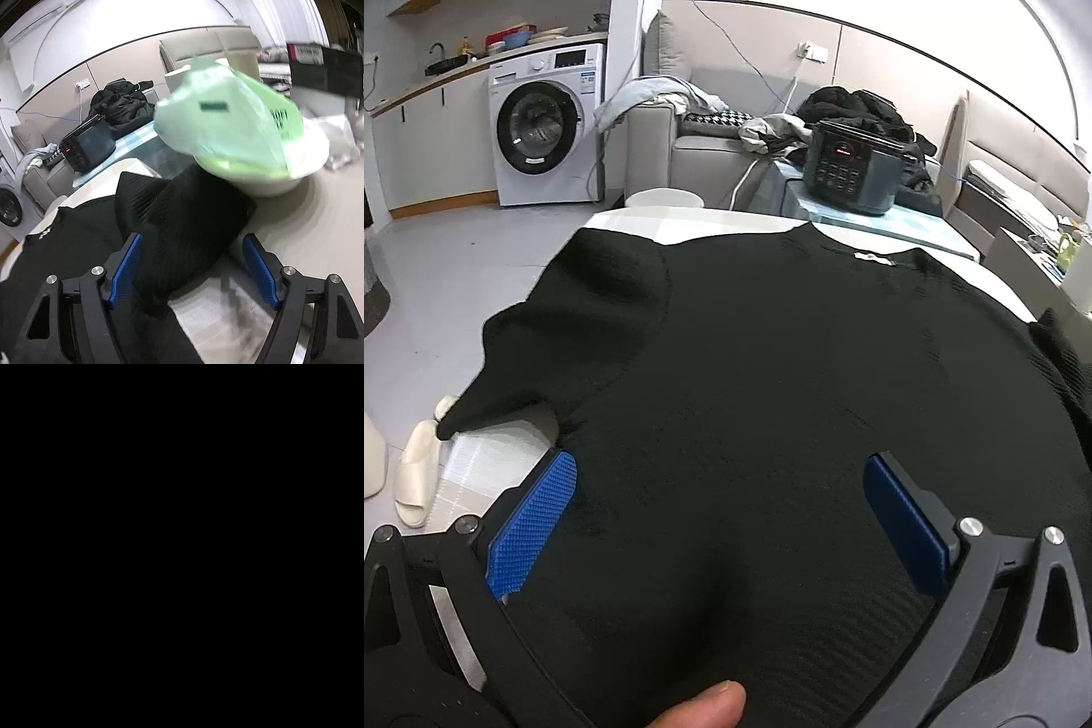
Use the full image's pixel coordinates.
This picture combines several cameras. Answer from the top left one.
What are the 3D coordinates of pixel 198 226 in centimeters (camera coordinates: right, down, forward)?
(1.4, 4.1, 15.1)

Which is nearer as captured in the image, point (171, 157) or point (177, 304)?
point (177, 304)

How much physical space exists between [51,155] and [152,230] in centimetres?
159.3

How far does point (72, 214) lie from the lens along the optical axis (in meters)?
0.313

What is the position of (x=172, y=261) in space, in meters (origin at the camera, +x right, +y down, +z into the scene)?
(-0.009, 0.072, 0.143)

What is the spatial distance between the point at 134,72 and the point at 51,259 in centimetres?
213.1

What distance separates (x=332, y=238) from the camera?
0.319 feet

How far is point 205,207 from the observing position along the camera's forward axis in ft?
0.509

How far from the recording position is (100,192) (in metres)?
0.366

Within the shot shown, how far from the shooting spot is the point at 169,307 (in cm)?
13.9

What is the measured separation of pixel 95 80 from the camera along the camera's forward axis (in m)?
1.582

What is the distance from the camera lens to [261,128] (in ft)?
0.251

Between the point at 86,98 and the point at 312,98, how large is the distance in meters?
2.147

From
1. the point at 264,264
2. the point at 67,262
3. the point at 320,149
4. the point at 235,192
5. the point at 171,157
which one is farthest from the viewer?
the point at 171,157

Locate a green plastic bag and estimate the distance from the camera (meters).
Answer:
[226, 126], 0.085 meters

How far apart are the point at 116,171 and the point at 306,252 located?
0.420 metres

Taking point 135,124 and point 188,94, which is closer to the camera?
point 188,94

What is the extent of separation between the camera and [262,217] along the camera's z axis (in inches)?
5.66
